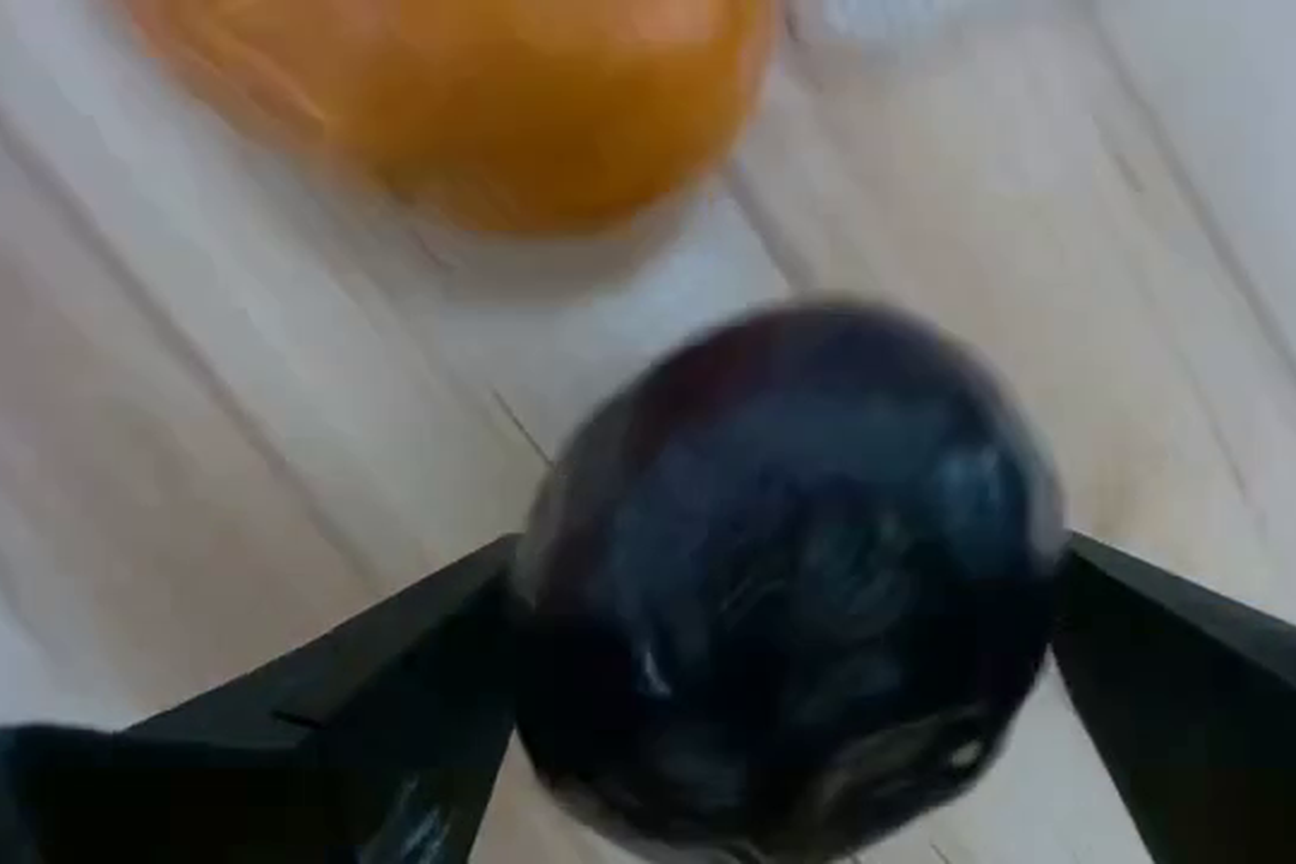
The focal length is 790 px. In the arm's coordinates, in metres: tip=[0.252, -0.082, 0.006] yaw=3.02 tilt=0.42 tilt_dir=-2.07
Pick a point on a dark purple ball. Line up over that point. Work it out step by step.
Dark purple ball: pixel (786, 577)
Spot straight below the gripper: (794, 574)
Gap right in the image ≈ -0.010 m
Gap up in the image ≈ 0.004 m
Image right, in the arm's axes = (cos(yaw), sin(yaw)) = (cos(3.02), sin(3.02)) = (-0.993, 0.121)
Image up, in the arm's axes = (-sin(yaw), cos(yaw)) = (-0.121, -0.993)
Move = gap right · image right + gap up · image up = -0.010 · (-0.993, 0.121) + 0.004 · (-0.121, -0.993) = (0.009, -0.005) m
New position = tip + move = (0.252, -0.082) + (0.009, -0.005) = (0.261, -0.087) m
Distance to move = √(0.009² + (-0.005)²) = 0.010 m
Lined up to begin with (within 0.02 m)? 0.010 < 0.02, so yes
